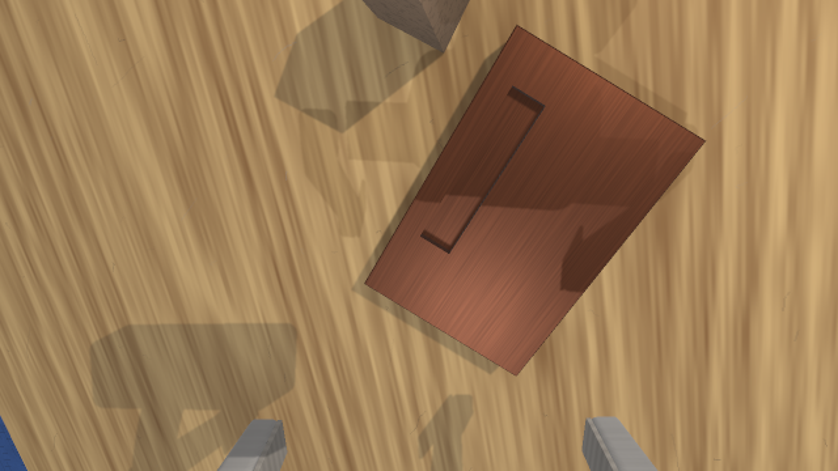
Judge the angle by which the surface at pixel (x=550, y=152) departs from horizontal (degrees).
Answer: 0
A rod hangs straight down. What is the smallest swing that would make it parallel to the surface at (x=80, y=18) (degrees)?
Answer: 90
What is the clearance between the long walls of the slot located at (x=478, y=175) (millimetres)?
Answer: 14
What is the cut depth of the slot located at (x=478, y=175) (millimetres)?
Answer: 5
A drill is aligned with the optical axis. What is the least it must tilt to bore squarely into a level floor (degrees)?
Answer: 17
